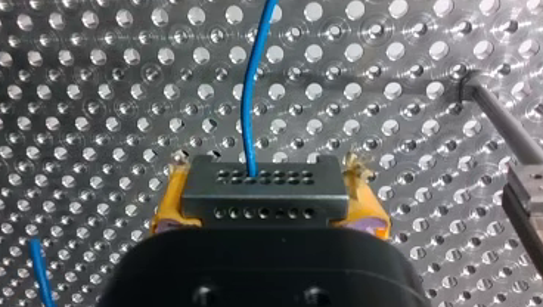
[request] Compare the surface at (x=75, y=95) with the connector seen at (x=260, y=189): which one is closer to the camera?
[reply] the connector seen at (x=260, y=189)
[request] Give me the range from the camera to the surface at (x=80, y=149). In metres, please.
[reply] around 0.275 m
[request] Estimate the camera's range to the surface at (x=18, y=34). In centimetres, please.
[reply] around 25.0 cm
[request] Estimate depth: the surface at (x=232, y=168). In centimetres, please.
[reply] around 12.9 cm
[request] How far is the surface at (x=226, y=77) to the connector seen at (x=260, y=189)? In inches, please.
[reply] around 5.3 in
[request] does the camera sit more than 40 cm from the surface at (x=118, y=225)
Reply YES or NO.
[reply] NO
